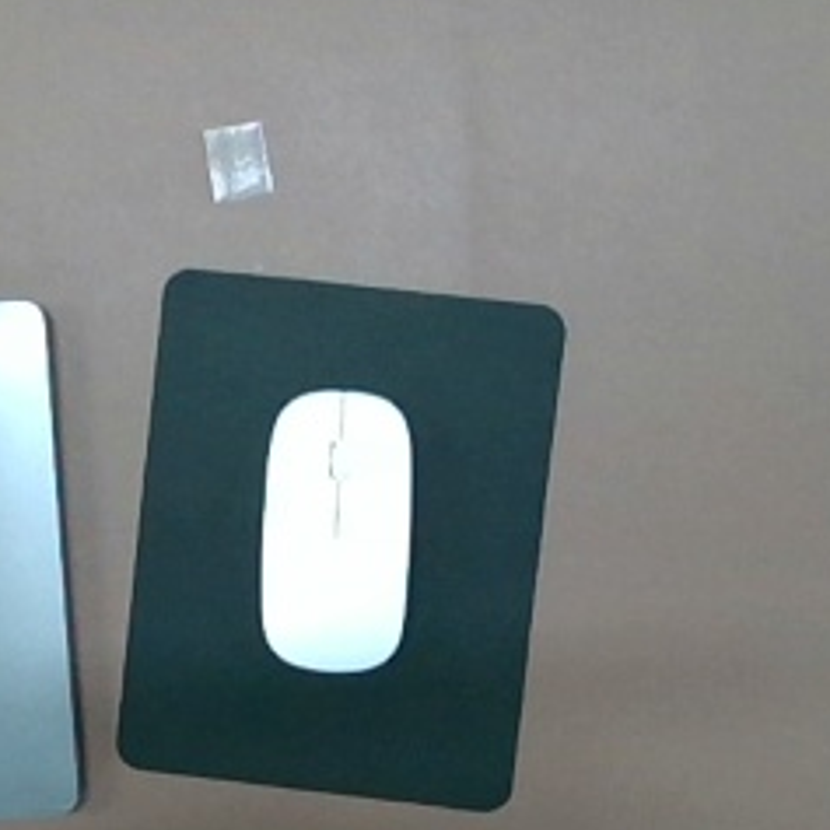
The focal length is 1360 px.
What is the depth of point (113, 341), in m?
0.558
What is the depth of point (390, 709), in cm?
55.6
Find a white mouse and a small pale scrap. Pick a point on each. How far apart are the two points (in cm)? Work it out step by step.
White mouse: at (337, 485), depth ≈ 53.9 cm
Small pale scrap: at (236, 145), depth ≈ 55.2 cm
Gap across the image ≈ 14.3 cm
Depth gap = 55.2 - 53.9 = 1.3 cm
Distance = √(gap across the image² + depth gap²) = √(14.3² + 1.3²) = 14.4 cm
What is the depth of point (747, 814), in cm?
55.0
